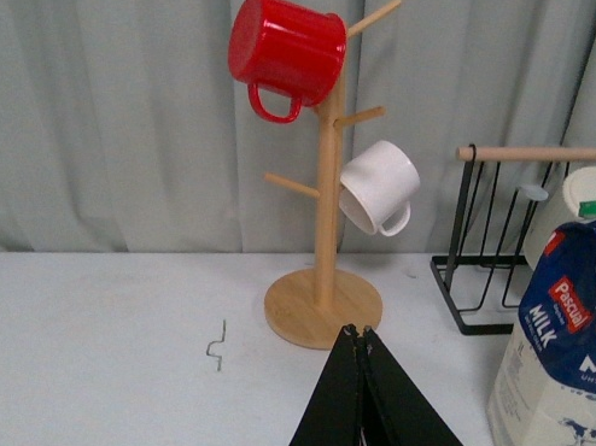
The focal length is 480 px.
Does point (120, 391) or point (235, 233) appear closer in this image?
point (120, 391)

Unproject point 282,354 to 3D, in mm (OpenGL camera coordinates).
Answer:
(-15, -128, -465)

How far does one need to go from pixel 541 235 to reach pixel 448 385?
6.59 inches

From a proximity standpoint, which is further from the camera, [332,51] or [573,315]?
[332,51]

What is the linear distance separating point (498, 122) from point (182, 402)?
428 millimetres

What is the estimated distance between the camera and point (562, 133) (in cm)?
53.9

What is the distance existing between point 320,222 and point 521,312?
19.2cm

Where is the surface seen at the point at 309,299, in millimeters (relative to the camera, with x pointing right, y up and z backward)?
(12, -82, -516)

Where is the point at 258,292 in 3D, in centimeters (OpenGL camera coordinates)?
(-4.4, -7.9, -54.8)

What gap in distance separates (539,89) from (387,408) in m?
0.51

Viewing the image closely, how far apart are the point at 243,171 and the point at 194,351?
0.644 feet

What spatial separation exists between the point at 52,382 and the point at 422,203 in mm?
429

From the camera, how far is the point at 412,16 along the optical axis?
0.44 meters

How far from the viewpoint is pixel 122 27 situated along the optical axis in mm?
447

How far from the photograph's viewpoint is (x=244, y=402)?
1.365 ft

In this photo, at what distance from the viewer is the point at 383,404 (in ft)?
0.24

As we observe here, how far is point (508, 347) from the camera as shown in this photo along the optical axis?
14.43 inches

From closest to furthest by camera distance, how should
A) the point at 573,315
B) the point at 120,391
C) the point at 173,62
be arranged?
the point at 573,315
the point at 120,391
the point at 173,62

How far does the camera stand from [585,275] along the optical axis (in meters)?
0.30

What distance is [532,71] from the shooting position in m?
0.48

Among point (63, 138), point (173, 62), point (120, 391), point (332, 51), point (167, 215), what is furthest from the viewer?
point (167, 215)

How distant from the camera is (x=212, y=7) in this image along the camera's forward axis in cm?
45.0

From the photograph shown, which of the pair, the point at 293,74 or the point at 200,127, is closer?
the point at 293,74
